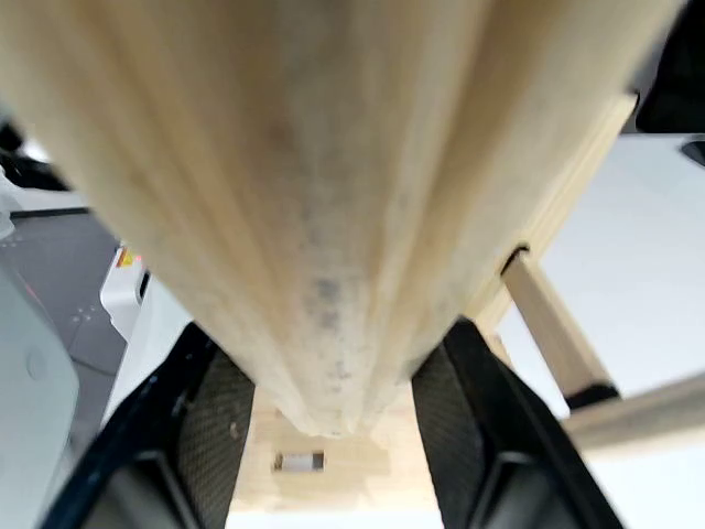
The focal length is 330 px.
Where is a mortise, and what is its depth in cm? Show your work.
Position in the image: (284, 462)
Edges: (273, 463), (323, 461)
Span in the image = √((323 − 273)² + (463 − 461)²) = 50 px
Actual span ≈ 3.5 cm
Distance from the camera = focal length × actual span ÷ span in the image = 330 × 3.5 ÷ 50 = 23.1 cm
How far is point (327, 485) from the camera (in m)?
0.229
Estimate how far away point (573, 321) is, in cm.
18.4
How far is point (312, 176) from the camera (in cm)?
3.7
